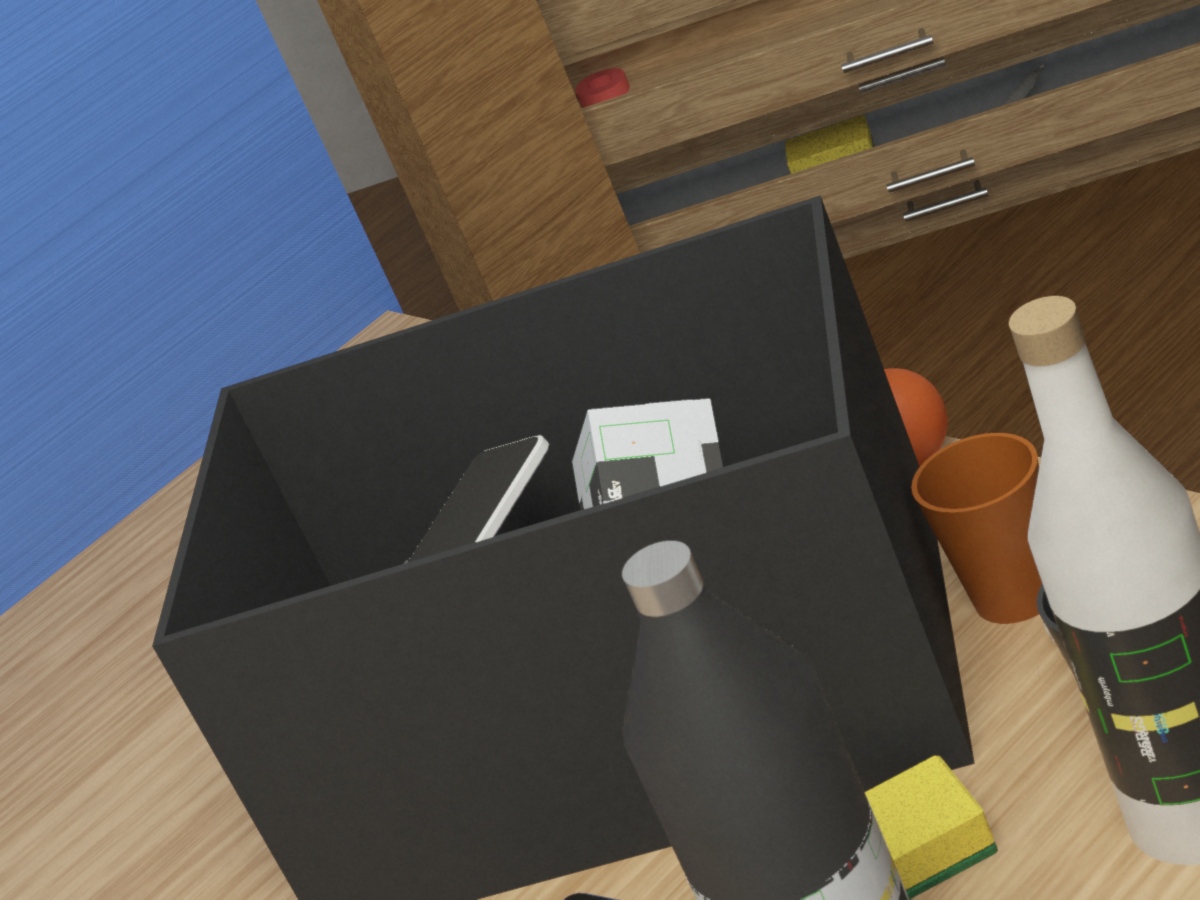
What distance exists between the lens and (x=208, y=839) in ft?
5.199

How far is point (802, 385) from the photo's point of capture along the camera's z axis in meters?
1.560

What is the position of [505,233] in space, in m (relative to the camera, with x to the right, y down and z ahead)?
(-0.105, -0.241, 2.899)

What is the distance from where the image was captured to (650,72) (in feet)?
10.591

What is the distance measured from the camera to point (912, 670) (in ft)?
4.446

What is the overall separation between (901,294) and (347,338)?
48.21 inches

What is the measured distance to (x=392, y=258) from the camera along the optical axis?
12.346 feet

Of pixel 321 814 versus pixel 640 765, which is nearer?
pixel 640 765

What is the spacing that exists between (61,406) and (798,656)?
942 mm

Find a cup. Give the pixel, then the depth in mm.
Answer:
[988, 528], 1428 mm

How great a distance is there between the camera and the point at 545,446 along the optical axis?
4.910ft

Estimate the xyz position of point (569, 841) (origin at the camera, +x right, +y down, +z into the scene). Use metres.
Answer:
(-0.017, 0.214, 1.421)

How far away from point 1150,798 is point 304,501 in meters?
0.588

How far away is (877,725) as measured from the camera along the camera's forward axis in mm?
1375

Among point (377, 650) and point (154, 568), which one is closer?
point (377, 650)

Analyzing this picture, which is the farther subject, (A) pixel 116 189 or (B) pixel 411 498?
(A) pixel 116 189

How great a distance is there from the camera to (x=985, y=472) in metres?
1.485

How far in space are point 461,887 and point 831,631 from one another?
0.265 m
